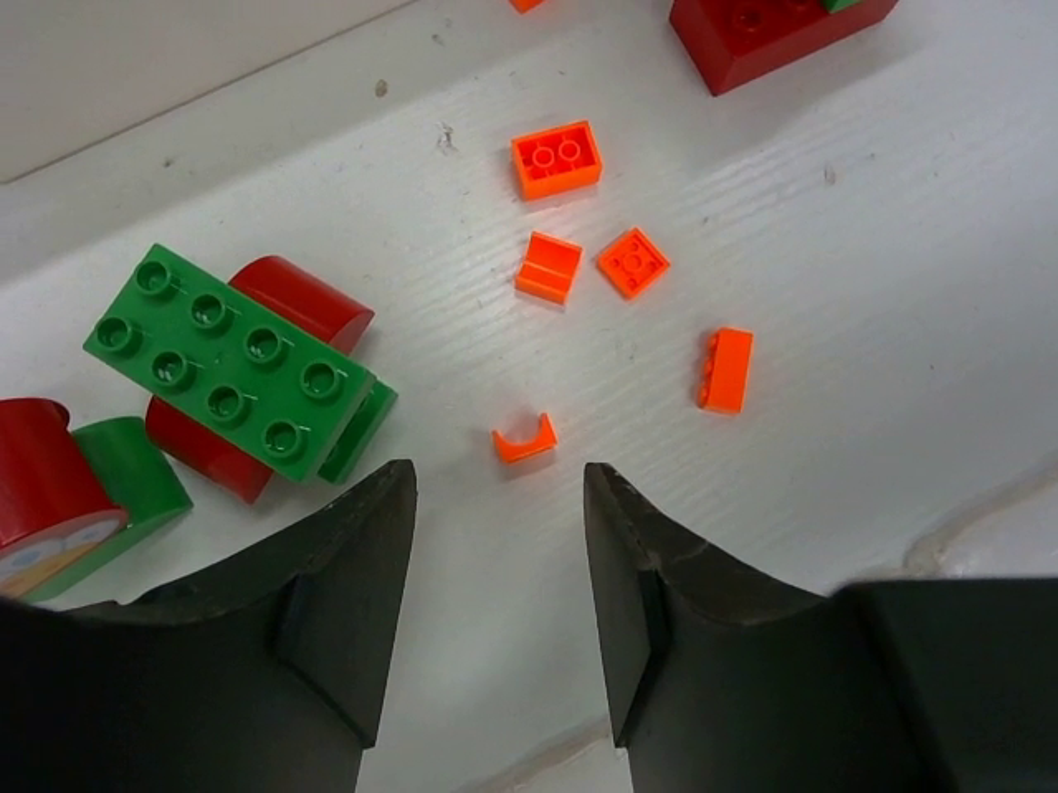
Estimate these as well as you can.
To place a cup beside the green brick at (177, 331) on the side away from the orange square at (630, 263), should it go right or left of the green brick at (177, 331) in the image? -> Left
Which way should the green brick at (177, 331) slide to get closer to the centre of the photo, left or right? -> Right
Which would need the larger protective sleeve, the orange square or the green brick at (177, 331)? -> The green brick
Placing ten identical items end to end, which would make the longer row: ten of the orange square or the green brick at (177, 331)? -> The green brick
